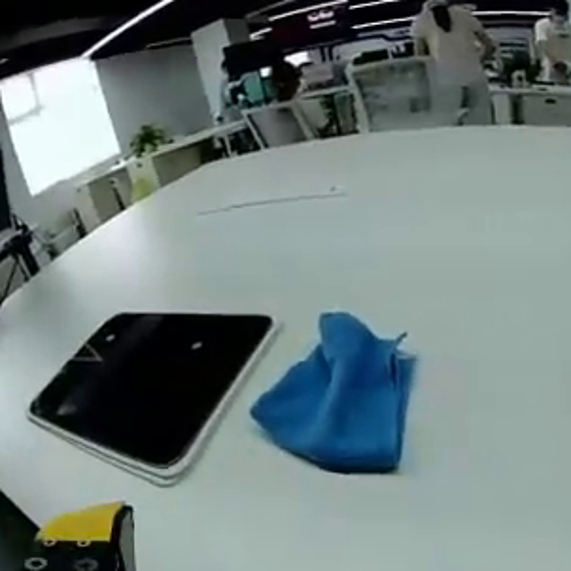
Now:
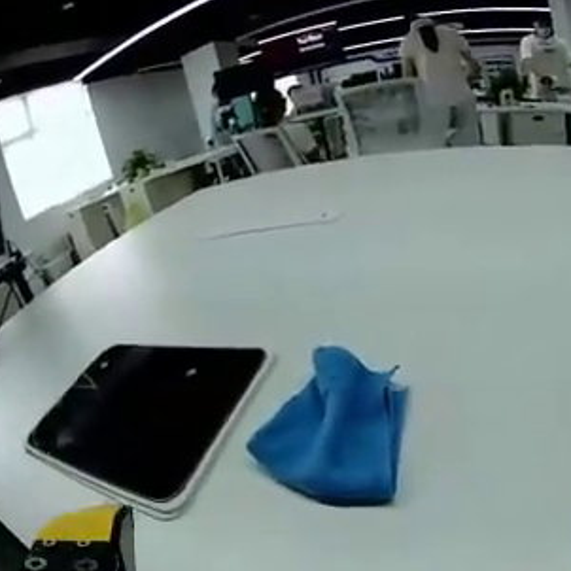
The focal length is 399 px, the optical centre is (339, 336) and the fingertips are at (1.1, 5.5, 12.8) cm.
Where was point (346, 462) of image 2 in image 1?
[352, 430]
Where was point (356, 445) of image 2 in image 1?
[362, 412]
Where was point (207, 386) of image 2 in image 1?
[211, 357]
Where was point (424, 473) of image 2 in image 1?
[430, 445]
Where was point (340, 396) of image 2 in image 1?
[347, 362]
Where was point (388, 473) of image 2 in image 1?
[394, 442]
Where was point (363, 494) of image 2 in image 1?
[368, 461]
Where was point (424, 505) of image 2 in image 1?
[429, 478]
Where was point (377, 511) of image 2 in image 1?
[381, 480]
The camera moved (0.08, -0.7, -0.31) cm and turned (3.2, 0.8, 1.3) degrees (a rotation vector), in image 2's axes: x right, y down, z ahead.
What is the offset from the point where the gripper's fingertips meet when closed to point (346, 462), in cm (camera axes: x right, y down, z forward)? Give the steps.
Match in image 1: (352, 430)
Lens distortion: small
Without the rotation = (352, 430) rotated by (-3.2, -0.8, -1.3) degrees = (349, 454)
Disparity in y = 454 - 462 = -8 px, too small to triangulate
Estimated depth ≈ 21.2 cm
Right of the camera ≈ 0.4 cm
Down from the camera ≈ 6.9 cm
Offset = (right, down, depth) - fingertips = (0.4, 6.9, 21.2) - (1.1, 5.5, 12.8) = (-0.7, 1.4, 8.4) cm
Would the fingertips close on that exact spot? no
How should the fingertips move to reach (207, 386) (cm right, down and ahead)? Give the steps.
Match in image 1: (211, 357)
Lens distortion: small
Without the rotation = (211, 357) rotated by (-3.2, -0.8, -1.3) degrees = (205, 383)
Disparity in y = 383 - 386 = -3 px, too small to triangulate
Estimated depth ≈ 30.7 cm
Right of the camera ≈ -10.7 cm
Down from the camera ≈ 4.0 cm
Offset = (right, down, depth) - fingertips = (-10.7, 4.0, 30.7) - (1.1, 5.5, 12.8) = (-11.8, -1.5, 17.9) cm
Would the fingertips close on that exact spot? no
